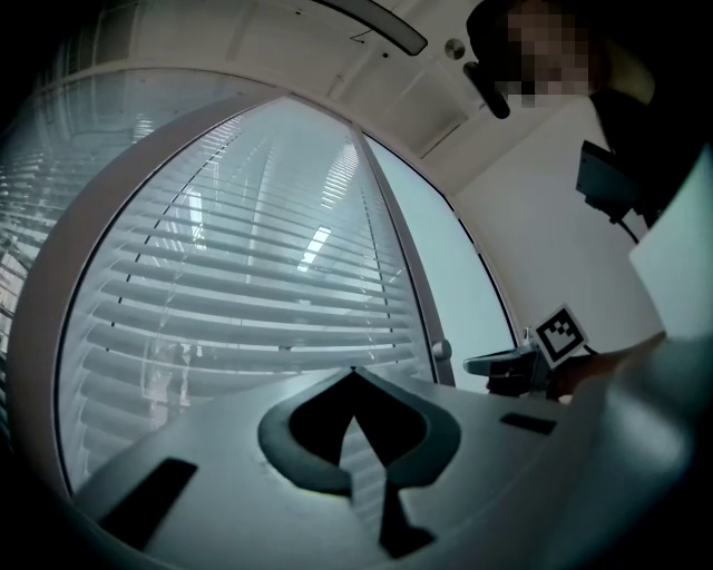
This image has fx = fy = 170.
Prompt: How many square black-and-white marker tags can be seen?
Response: One

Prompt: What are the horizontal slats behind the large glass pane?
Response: Window blinds

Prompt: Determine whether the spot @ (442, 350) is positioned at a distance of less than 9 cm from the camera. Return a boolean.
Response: False

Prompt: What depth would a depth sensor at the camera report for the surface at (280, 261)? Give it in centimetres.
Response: About 17 cm.

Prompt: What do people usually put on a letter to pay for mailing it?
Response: A postage stamp

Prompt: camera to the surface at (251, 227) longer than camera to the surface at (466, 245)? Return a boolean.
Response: False

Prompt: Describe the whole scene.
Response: A fisheye view looks up from a pale surface with a dark spade-shaped opening in it, toward a pale ceiling and a large glass panel with blinds. At the upper right is a person with a blurred face, and to the right a hand-held device carries a patterned tag. The edges of the view fade to black.

